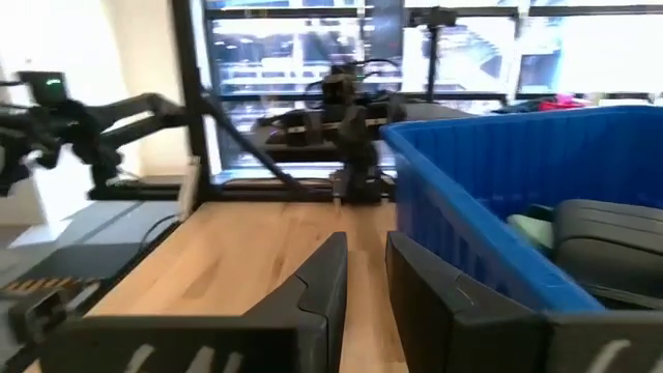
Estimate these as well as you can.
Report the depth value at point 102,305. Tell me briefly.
Maybe 34 cm.

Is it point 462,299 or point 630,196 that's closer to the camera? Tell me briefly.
Point 462,299 is closest.

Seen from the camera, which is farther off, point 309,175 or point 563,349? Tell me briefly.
Point 309,175 is further.

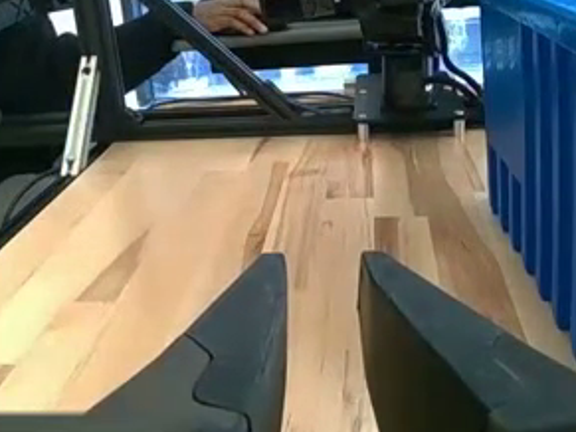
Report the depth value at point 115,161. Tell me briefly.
Maybe 74 cm.

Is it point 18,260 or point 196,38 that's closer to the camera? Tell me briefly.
Point 18,260 is closest.

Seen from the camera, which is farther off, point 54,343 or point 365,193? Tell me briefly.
Point 365,193 is further.

